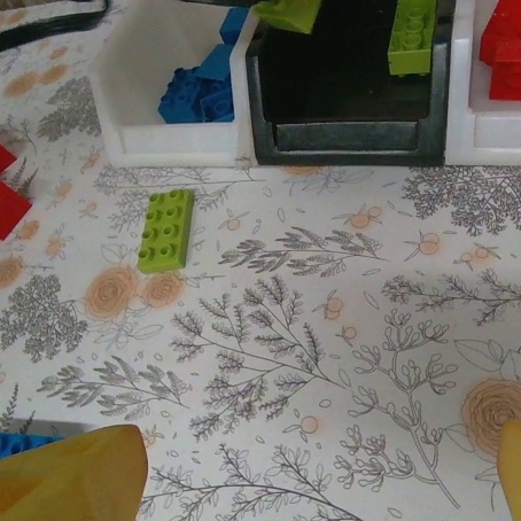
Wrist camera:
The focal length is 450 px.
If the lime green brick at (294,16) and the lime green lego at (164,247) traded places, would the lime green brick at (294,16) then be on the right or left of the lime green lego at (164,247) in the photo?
left
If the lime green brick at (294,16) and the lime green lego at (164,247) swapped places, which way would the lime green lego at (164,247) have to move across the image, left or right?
right
